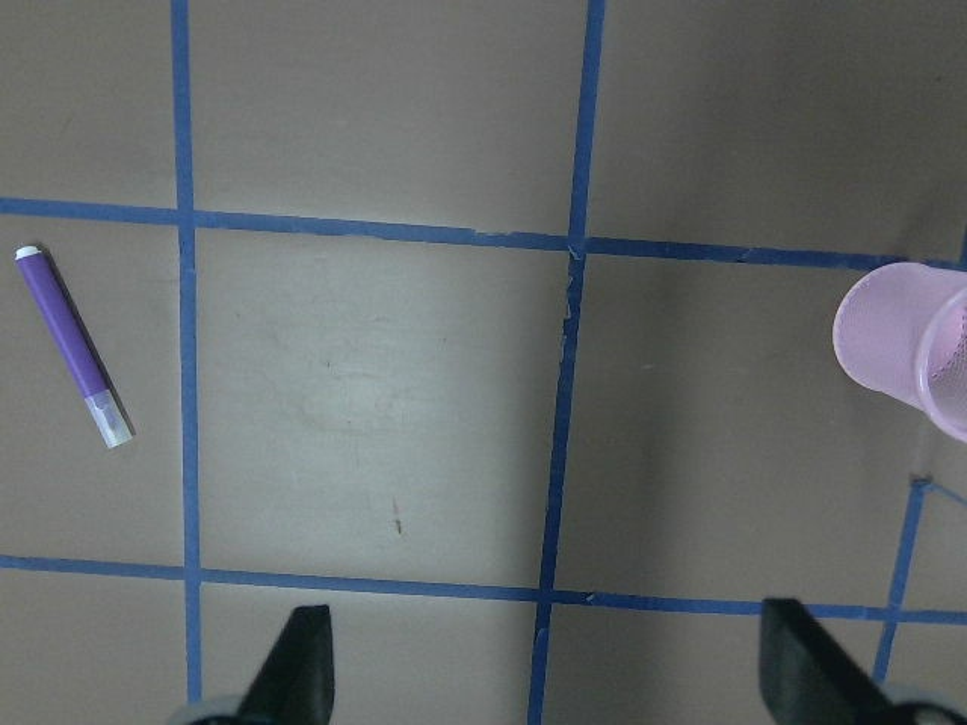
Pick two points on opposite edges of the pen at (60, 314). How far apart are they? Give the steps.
Real span ~ 13.6 cm
Opposite edges: (26, 244), (124, 443)
Span in the image = sqrt((124 - 26)**2 + (443 - 244)**2) = 222 px
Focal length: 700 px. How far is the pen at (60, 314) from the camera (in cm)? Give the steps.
Depth = focal length * real span / span in the image = 700 * 13.6 / 222 = 42.9 cm
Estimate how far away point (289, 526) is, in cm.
47.1
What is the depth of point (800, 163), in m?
0.422
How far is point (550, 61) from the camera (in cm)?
41.0
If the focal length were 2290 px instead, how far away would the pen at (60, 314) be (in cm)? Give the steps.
Depth = focal length * real span / span in the image = 2290 * 13.6 / 222 = 140.3 cm
